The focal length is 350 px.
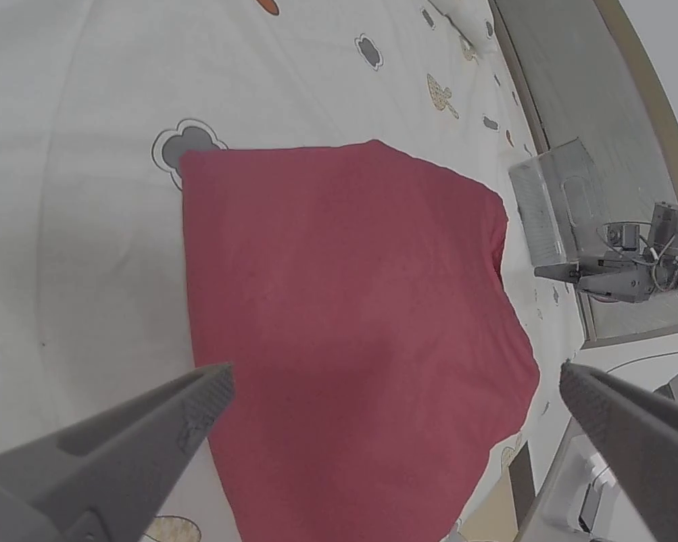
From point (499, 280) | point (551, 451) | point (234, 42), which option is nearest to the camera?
point (234, 42)

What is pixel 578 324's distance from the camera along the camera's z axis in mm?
812

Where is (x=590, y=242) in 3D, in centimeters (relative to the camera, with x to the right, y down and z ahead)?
(43.3, -3.2, 51.6)

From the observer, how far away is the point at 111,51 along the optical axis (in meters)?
0.16

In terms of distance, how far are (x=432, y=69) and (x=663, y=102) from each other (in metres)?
0.83

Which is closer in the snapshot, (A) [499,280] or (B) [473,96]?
(A) [499,280]

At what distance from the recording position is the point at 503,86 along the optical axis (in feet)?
2.49

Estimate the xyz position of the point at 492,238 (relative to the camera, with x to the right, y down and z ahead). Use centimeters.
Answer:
(16.0, -3.0, 34.5)

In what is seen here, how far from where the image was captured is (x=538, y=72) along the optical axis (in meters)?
0.85

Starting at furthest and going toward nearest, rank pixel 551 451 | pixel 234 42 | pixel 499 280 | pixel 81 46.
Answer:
pixel 551 451 > pixel 499 280 > pixel 234 42 > pixel 81 46

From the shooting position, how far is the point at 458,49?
0.56m

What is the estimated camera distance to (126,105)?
6.49 inches

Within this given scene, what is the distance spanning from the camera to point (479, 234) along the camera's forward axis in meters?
0.30

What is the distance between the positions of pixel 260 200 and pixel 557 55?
1.11 meters

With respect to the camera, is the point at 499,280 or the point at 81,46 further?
the point at 499,280

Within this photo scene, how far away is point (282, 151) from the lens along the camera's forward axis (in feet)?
0.61

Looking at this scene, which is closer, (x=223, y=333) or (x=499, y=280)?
(x=223, y=333)

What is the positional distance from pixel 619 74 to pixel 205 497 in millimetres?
1179

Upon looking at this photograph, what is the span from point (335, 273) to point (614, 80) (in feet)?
3.46

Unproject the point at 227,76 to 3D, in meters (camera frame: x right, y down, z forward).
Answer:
(-0.080, -0.128, 0.211)

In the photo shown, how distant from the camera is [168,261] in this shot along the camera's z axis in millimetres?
177

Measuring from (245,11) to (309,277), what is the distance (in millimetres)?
218

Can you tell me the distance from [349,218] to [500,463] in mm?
385
